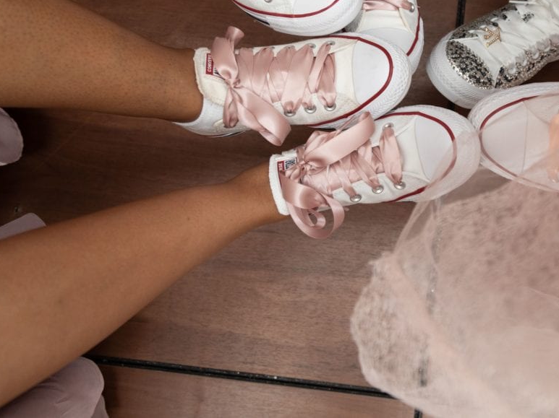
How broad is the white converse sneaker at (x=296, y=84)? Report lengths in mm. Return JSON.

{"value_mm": 76}

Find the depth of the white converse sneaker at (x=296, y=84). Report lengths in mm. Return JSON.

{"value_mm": 760}

